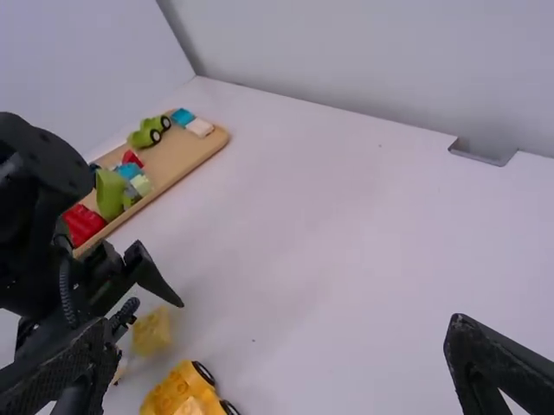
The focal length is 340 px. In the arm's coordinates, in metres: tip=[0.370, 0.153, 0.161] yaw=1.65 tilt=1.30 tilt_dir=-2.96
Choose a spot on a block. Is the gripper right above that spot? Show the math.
Block: pixel (152, 332)
Where the gripper would land: below the image
Offset right in the image: about -0.200 m
Offset up in the image: about 0.122 m
Image right, in the arm's axes = (cos(yaw), sin(yaw)) = (cos(1.65), sin(1.65)) = (-0.079, 0.997)
Image up, in the arm's axes = (-sin(yaw), cos(yaw)) = (-0.997, -0.079)
Move = offset right * image right + offset up * image up = -0.200 * (-0.079, 0.997) + 0.122 * (-0.997, -0.079) = (-0.106, -0.209) m
Target = tip + move = (0.370, 0.153) + (-0.106, -0.209) = (0.264, -0.056) m
Length of the move = sqrt((-0.106)^2 + (-0.209)^2) = 0.234 m
Lined up (within 0.02 m)? 0.234 >= 0.02, so no
